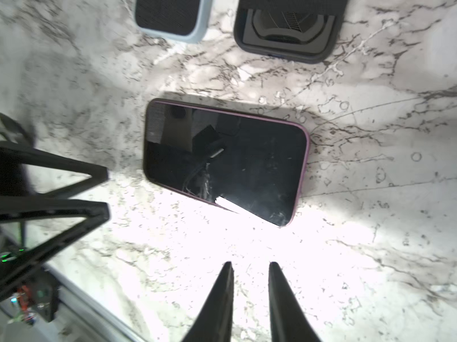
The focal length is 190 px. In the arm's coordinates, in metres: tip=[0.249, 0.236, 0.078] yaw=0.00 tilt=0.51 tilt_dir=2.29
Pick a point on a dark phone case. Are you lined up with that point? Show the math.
Dark phone case: pixel (174, 102)
Where the gripper would land: (275, 226)
Offset right in the picture ≈ -0.089 m
Offset up in the picture ≈ 0.095 m
Picture right, in the arm's axes = (cos(yaw), sin(yaw)) = (cos(0.00), sin(0.00)) = (1.000, 0.000)
Picture up, in the arm's axes = (-sin(yaw), cos(yaw)) = (0.000, 1.000)
Move = offset right × picture right + offset up × picture up = -0.089 × (1.000, 0.000) + 0.095 × (0.000, 1.000) = (-0.089, 0.095) m
Goal = tip + move = (0.249, 0.236) + (-0.089, 0.095) = (0.160, 0.331) m
Distance to move = √((-0.089)² + 0.095²) = 0.130 m
Lined up (within 0.02 m)? 0.130 ≥ 0.02, so no
